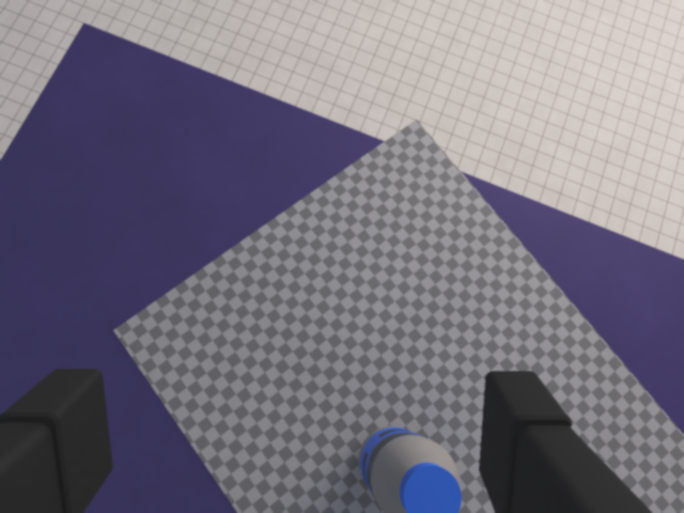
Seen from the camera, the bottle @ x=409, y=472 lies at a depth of 28.6 centimeters.
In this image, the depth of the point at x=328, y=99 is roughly 130.7 centimeters.
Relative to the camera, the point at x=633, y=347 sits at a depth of 44.7 centimeters.
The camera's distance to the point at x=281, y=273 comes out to 44.3 centimeters.
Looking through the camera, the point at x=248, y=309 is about 43.5 centimeters away.
